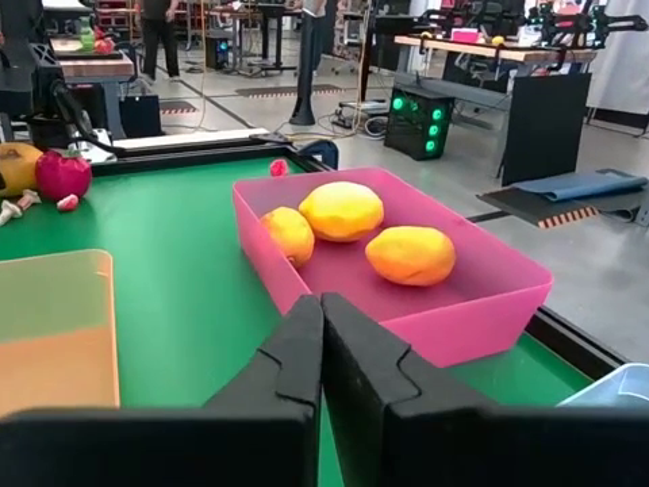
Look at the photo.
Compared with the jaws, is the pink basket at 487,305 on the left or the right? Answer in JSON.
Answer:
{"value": "right"}
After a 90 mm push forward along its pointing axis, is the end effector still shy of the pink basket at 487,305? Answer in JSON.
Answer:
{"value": true}
